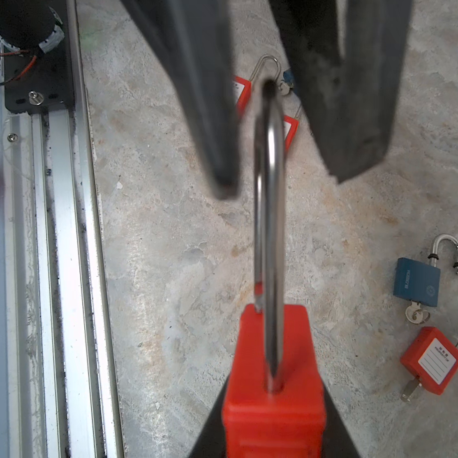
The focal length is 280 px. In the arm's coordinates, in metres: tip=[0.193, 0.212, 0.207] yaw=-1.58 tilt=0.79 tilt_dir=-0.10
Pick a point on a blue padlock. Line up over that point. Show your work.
Blue padlock: pixel (417, 282)
Going straight down, the gripper lands at: (263, 389)
Error right in the image ≈ 0.179 m
Error up in the image ≈ 0.060 m
Image right, in the arm's axes = (cos(yaw), sin(yaw)) = (cos(-1.58), sin(-1.58)) = (-0.009, -1.000)
Image up, in the arm's axes = (-sin(yaw), cos(yaw)) = (1.000, -0.009)
Move = error right * image right + error up * image up = 0.179 * (-0.009, -1.000) + 0.060 * (1.000, -0.009) = (0.058, -0.180) m
Target = tip + move = (0.193, 0.212) + (0.058, -0.180) = (0.251, 0.032) m
Distance to move = sqrt(0.058^2 + (-0.180)^2) = 0.189 m
Already lined up (within 0.02 m)? 0.189 >= 0.02, so no
